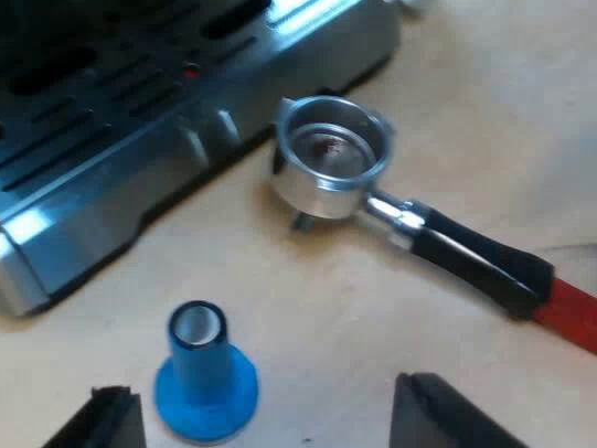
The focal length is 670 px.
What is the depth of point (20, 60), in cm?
38.3
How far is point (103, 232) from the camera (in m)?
0.346
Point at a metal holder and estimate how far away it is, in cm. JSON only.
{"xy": [332, 153], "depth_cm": 36.2}
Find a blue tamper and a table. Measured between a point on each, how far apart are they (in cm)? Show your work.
Blue tamper: pixel (206, 379), depth ≈ 28.3 cm
Table: pixel (355, 351), depth ≈ 34.5 cm
Offset in the image plane ≈ 7.3 cm
Depth offset = 34.5 - 28.3 = 6.2 cm
Straight-line distance = √(offset in the image plane² + depth offset²) = √(7.3² + 6.2²) = 9.6 cm
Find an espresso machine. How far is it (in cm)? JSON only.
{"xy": [89, 140], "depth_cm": 34.8}
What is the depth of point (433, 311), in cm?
36.0
